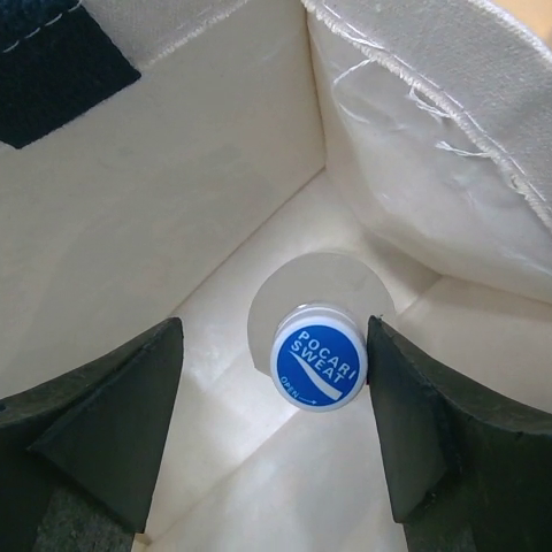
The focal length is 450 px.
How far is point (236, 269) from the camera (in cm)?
34.2
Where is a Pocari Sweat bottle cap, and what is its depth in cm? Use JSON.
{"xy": [319, 350], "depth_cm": 13.3}
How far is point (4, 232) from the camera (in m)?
0.145
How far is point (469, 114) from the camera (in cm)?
10.1
